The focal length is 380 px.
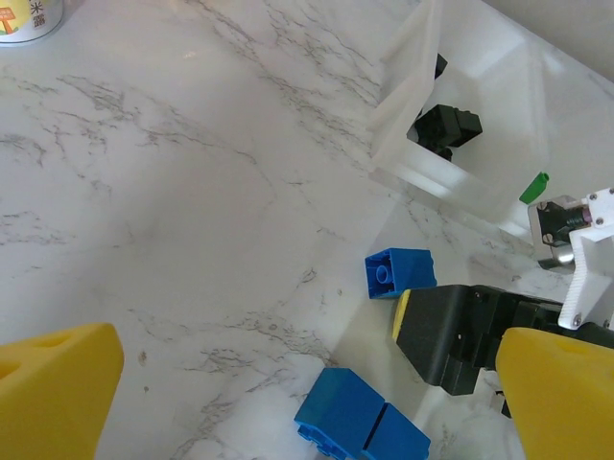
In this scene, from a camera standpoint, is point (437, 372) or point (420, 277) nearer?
point (437, 372)

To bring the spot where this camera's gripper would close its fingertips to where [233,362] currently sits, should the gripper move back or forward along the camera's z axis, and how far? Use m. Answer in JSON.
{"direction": "forward", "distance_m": 0.130}

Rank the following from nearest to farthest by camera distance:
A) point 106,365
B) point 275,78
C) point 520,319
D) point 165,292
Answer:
point 106,365 < point 520,319 < point 165,292 < point 275,78

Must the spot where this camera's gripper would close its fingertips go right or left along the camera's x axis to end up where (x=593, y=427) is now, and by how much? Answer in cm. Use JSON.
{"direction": "right", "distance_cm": 5.2}

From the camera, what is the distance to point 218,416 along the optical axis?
0.213 meters

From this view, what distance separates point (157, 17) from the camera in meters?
0.276

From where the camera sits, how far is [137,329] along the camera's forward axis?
20.9cm

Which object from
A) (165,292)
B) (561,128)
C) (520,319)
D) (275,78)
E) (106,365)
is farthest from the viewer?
(561,128)

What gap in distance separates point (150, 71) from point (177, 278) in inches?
5.79

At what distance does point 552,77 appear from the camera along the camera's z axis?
531mm

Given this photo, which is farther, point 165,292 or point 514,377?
point 165,292

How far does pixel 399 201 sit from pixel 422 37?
0.437 ft

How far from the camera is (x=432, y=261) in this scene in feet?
0.913

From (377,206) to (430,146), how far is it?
0.249 ft

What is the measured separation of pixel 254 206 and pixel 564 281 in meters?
0.346

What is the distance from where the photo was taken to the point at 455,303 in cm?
20.7

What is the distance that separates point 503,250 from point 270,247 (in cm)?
24.3

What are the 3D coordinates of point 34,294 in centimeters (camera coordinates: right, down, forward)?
(-14.1, 3.4, 19.3)

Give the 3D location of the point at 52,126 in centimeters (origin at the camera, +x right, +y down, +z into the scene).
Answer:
(-15.1, -6.1, 22.1)

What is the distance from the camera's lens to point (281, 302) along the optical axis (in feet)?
0.823

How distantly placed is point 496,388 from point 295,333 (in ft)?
0.617

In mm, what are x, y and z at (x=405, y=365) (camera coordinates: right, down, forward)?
(74, 102, 278)

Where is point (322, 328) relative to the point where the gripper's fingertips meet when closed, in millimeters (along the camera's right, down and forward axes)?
(11, 39, 163)

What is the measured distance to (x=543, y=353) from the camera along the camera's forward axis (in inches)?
3.19

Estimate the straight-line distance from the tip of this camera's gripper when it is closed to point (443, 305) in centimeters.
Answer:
14.0

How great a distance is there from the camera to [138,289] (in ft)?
0.706

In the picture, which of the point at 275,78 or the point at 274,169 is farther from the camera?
the point at 275,78
